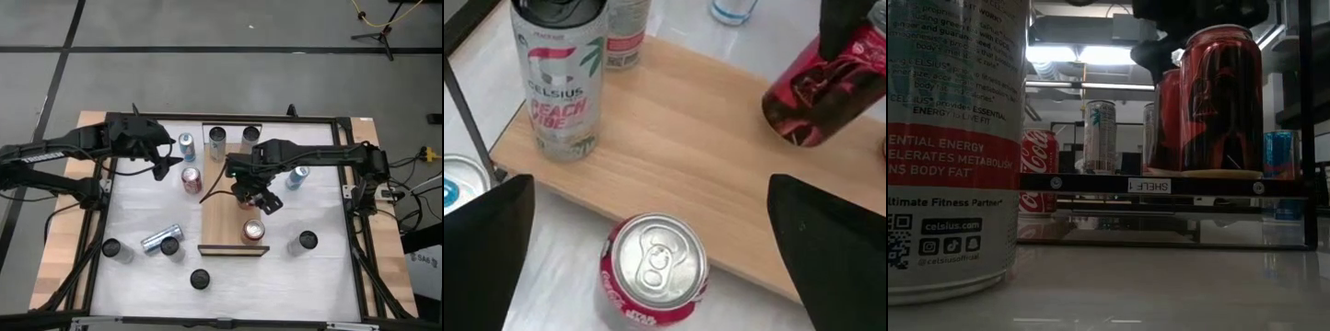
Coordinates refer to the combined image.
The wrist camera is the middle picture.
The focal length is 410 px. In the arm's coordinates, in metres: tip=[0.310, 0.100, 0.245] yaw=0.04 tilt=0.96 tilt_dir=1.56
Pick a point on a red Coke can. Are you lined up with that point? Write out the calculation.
Red Coke can: at (653, 274)
Spot straight below the gripper: (609, 300)
Offset right in the picture ≈ 0.024 m
Offset up in the picture ≈ 0.012 m
Picture right, in the arm's axes = (cos(yaw), sin(yaw)) = (cos(0.04), sin(0.04)) = (0.999, 0.040)
Picture up, in the arm's axes = (-sin(yaw), cos(yaw)) = (-0.040, 0.999)
Move = offset right × picture right + offset up × picture up = 0.024 × (0.999, 0.040) + 0.012 × (-0.040, 0.999) = (0.023, 0.013) m
Target = tip + move = (0.310, 0.100) + (0.023, 0.013) = (0.333, 0.113) m
Length of the move = √(0.023² + 0.013²) = 0.026 m
Lined up (within 0.02 m)? 0.026 ≥ 0.02, so no
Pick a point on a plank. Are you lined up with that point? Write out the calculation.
Plank: at (739, 141)
Spot straight below the gripper: (609, 300)
Offset right in the picture ≈ 0.121 m
Offset up in the picture ≈ 0.146 m
Picture right, in the arm's axes = (cos(yaw), sin(yaw)) = (cos(0.04), sin(0.04)) = (0.999, 0.040)
Picture up, in the arm's axes = (-sin(yaw), cos(yaw)) = (-0.040, 0.999)
Move = offset right × picture right + offset up × picture up = 0.121 × (0.999, 0.040) + 0.146 × (-0.040, 0.999) = (0.115, 0.151) m
Target = tip + move = (0.310, 0.100) + (0.115, 0.151) = (0.425, 0.251) m
Length of the move = √(0.115² + 0.151²) = 0.190 m
Lined up (within 0.02 m)? 0.190 ≥ 0.02, so no
